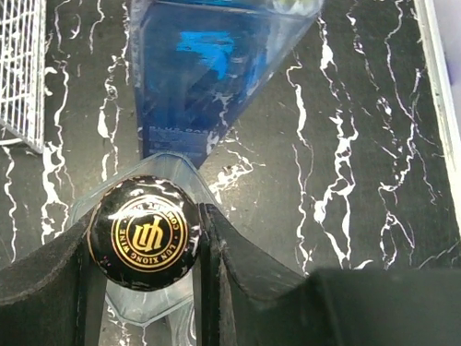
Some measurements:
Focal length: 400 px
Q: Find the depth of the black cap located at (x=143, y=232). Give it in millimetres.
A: The camera is 112 mm from the black cap located at (x=143, y=232).
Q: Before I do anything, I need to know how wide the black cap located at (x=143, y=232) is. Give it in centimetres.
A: Probably around 3.3 cm.
